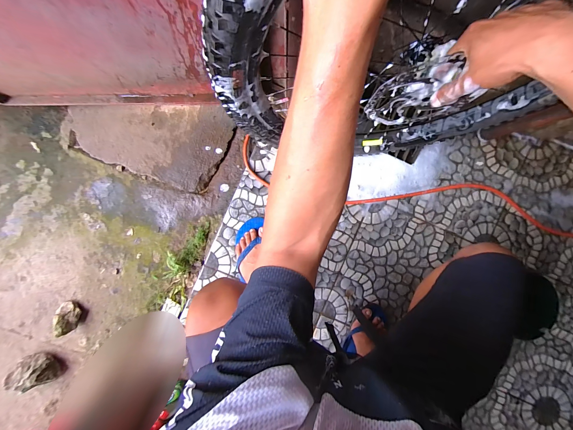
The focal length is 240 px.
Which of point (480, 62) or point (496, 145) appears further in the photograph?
point (496, 145)

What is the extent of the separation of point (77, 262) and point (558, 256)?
4.960 ft

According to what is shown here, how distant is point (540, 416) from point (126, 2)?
4.864ft

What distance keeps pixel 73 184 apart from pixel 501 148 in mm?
1330

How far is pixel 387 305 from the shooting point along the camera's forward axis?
0.766 meters

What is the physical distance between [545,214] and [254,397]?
3.399ft

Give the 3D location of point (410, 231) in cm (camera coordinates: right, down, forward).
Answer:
(39.2, 5.2, 76.7)

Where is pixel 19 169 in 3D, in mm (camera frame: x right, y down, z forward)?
(-810, -137, 744)

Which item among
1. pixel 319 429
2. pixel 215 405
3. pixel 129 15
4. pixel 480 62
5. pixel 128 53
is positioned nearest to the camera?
pixel 215 405

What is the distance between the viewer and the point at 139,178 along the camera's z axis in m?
0.753

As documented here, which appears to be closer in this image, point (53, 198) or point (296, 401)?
point (296, 401)

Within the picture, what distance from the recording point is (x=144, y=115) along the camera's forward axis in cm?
74.4

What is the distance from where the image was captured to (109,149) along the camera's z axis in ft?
2.402

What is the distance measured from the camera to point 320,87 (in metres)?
0.184

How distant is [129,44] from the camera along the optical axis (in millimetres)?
476

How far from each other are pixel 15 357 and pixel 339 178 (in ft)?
3.823

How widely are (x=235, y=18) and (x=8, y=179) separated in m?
0.940

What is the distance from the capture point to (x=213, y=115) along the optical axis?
2.484 ft

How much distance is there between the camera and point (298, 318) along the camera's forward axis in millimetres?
235

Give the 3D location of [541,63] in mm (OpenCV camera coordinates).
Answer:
(244, -144, 233)

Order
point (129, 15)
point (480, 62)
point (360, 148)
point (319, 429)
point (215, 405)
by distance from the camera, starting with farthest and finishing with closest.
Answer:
point (360, 148)
point (129, 15)
point (480, 62)
point (319, 429)
point (215, 405)

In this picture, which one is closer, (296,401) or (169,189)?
(296,401)

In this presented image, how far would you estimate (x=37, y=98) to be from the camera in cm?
68.0
